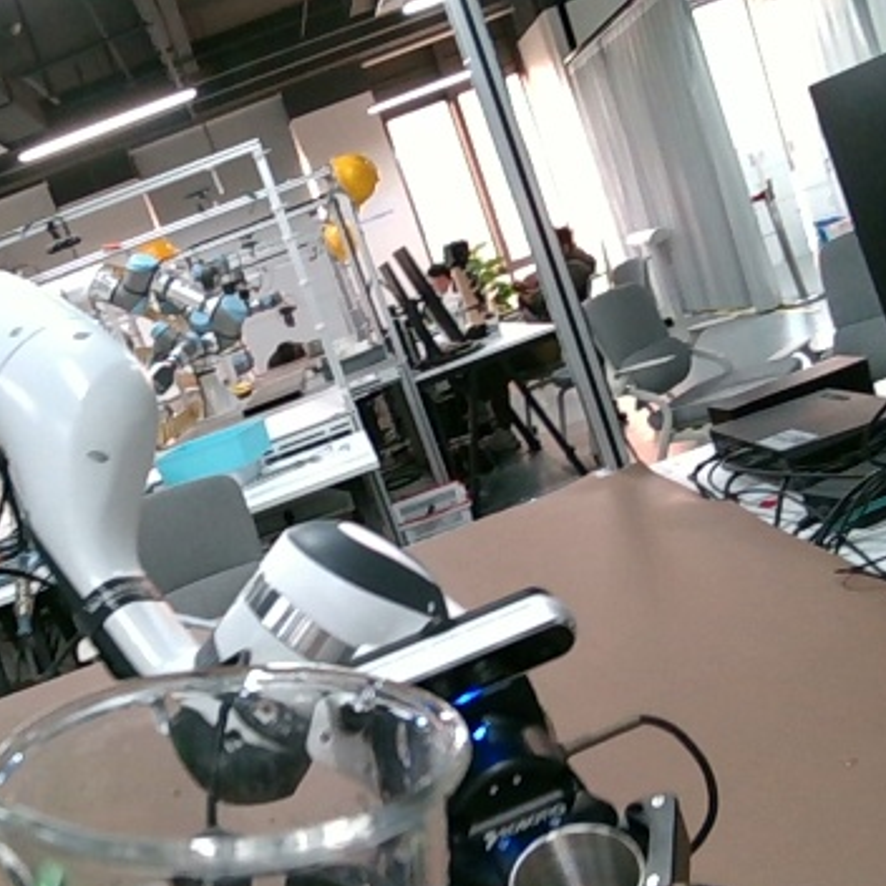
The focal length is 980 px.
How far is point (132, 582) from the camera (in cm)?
58.4
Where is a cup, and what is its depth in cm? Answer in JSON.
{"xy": [220, 844], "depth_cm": 10.3}
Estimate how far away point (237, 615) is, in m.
0.490
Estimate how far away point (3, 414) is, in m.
0.624
